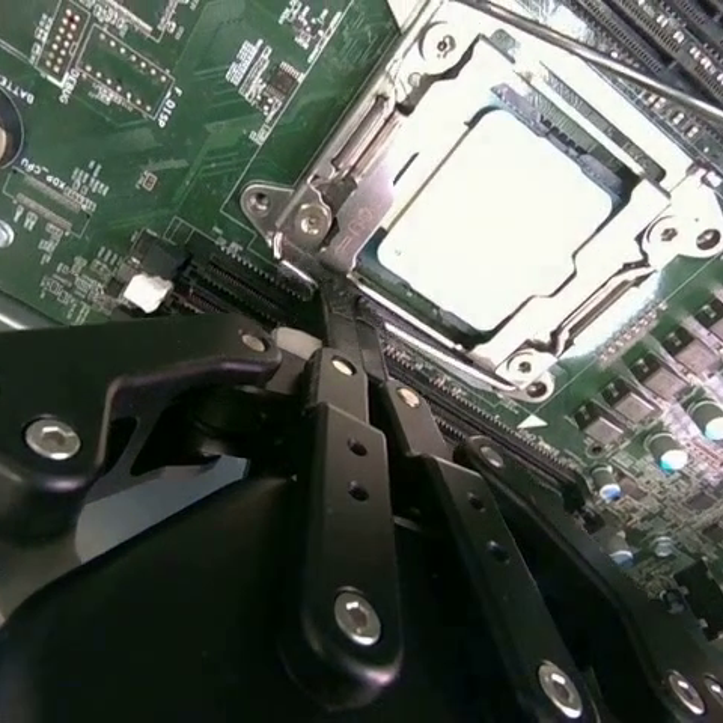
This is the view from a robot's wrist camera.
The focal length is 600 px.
Would the thin silver cpu cover make it through a 4 in-wide passage? Write 1 for yes and 0 for no.
1

How far away does the thin silver cpu cover sit from the point where this was shot? I need it in inches. Roughly is fine.
6 in

